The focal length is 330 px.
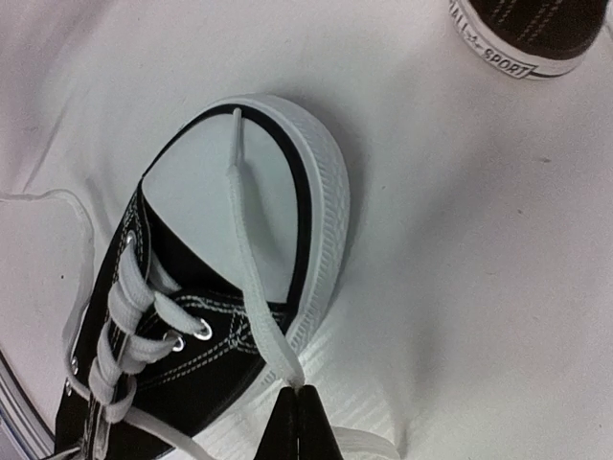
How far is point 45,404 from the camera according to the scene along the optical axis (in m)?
0.196

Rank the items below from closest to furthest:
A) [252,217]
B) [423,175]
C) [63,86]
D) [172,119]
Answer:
[252,217] < [423,175] < [172,119] < [63,86]

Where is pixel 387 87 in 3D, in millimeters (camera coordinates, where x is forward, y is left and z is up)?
(120, -35, 57)

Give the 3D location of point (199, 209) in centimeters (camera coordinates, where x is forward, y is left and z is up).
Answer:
(9.9, 3.1, 0.7)

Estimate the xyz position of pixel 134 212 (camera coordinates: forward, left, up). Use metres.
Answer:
(0.109, 0.059, 0.007)

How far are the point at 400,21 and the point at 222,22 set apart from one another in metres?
0.085

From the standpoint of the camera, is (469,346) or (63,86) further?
(63,86)

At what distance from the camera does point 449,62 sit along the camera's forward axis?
11.2 cm

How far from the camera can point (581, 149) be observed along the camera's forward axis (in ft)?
0.321

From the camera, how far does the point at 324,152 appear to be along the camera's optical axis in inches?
3.88

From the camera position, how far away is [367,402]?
0.126 m

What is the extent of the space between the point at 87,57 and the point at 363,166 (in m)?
0.192

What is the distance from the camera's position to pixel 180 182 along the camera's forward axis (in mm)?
100

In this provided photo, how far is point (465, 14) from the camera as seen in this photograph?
0.288ft

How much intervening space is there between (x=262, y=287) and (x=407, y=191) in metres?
0.064

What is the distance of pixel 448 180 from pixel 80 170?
0.640 feet

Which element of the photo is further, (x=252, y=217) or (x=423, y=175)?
(x=423, y=175)

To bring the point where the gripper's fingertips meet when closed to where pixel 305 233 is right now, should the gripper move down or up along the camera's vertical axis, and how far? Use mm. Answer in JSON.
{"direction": "up", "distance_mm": 50}

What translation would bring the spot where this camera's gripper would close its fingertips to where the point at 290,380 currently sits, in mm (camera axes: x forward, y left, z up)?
(1, 5, 5)

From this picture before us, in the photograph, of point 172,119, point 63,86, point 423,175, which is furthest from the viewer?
point 63,86

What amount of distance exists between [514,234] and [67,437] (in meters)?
0.247

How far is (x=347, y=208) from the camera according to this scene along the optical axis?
0.108m

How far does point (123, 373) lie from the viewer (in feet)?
0.330

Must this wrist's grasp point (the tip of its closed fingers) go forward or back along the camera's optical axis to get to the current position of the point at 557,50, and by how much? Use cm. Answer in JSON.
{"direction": "back", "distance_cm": 2.0}

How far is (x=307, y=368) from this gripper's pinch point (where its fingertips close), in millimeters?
39

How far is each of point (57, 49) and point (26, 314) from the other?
207 millimetres
